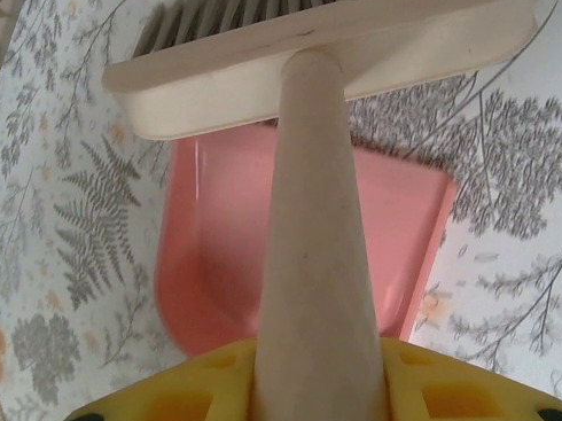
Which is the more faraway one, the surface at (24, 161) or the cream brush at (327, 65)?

The surface at (24, 161).

